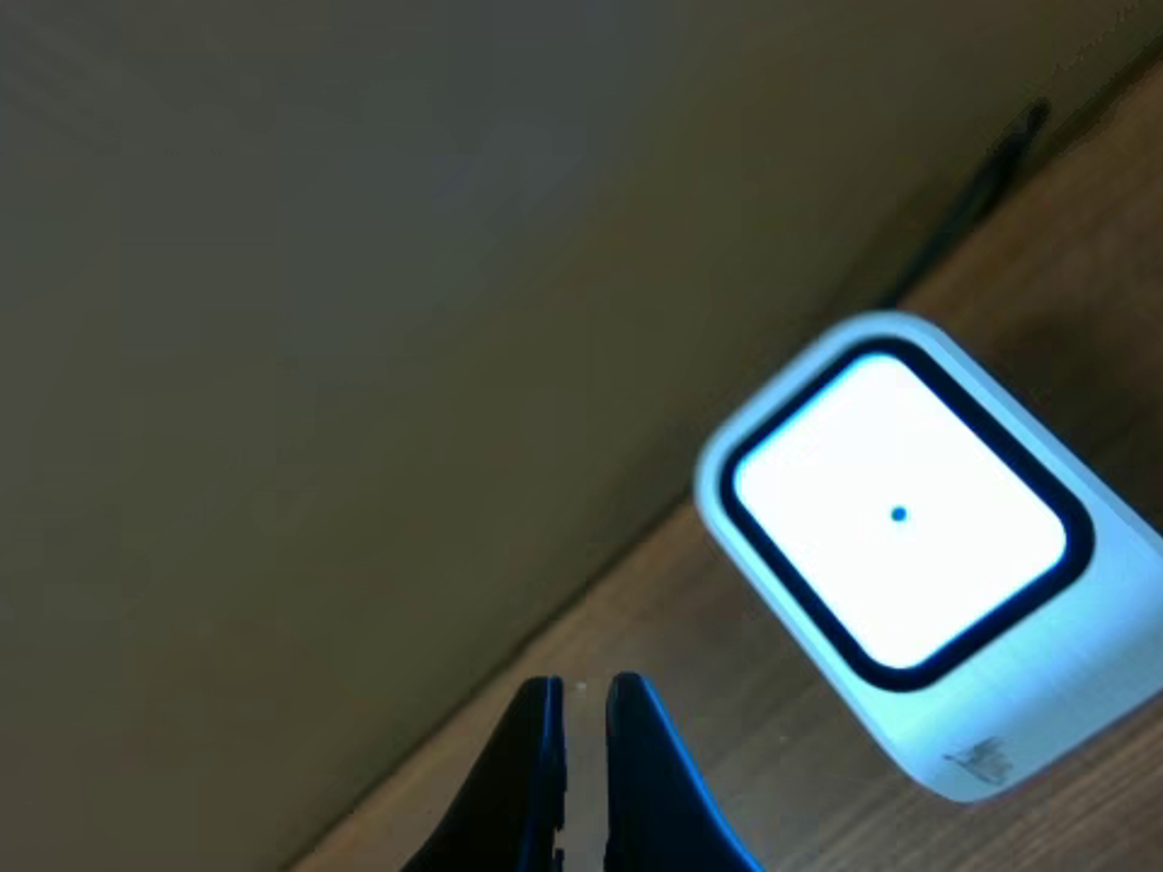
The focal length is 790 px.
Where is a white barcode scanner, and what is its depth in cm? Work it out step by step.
Pixel: (987, 601)
Opposite edges: (783, 368), (1099, 729)
Span in pixels = √((1099 − 783)² + (729 − 368)²) = 480 px
True span ≈ 13.8 cm
Depth = focal length × true span / span in pixels = 790 × 13.8 / 480 = 22.7 cm
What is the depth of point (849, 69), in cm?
25.0
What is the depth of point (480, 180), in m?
0.22
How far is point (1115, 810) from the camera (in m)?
0.23
